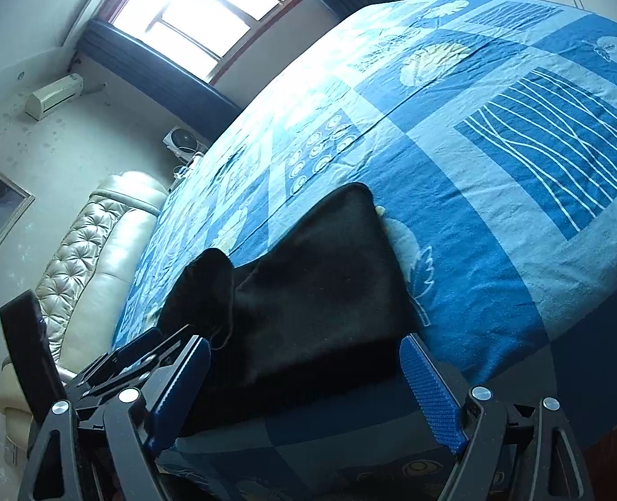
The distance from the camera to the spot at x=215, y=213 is 67.3 centimetres.
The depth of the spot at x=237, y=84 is 275.1 centimetres.
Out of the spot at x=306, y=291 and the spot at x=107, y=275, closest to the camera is the spot at x=306, y=291.
